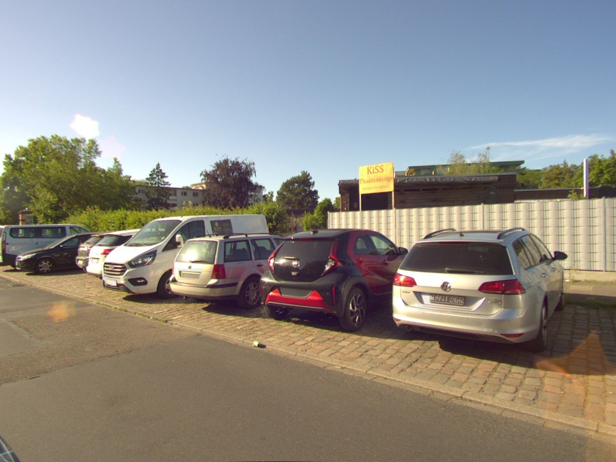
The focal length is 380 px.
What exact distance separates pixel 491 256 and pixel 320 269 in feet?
7.59

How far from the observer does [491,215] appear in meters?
10.7

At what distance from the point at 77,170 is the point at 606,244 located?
3422 cm

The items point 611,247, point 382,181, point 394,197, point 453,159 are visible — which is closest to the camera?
point 611,247

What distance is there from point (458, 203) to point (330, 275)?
9.35 m

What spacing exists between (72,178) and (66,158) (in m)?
1.96

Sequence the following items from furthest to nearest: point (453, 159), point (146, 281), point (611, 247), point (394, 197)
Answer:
point (453, 159), point (394, 197), point (611, 247), point (146, 281)

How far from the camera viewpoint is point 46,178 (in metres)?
30.4

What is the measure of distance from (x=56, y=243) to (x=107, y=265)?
343 inches

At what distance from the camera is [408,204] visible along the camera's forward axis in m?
13.8

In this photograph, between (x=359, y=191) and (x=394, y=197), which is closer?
(x=359, y=191)

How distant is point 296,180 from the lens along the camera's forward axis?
76474 millimetres

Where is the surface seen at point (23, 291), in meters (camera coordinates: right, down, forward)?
(-8.18, 1.69, 10.45)

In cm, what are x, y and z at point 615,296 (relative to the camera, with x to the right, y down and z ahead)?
(566, 118, 758)

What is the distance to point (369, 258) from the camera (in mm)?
6400

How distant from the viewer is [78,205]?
111 ft

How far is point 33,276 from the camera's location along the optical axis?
1411 cm

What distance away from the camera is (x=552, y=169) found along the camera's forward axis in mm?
62193

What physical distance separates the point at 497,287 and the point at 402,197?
9722 mm

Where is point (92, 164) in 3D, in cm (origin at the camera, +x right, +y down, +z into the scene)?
(-1957, -582, 3349)

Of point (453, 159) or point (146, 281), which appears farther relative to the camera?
point (453, 159)

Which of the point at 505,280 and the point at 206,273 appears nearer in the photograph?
the point at 505,280

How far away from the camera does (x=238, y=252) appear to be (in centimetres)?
783
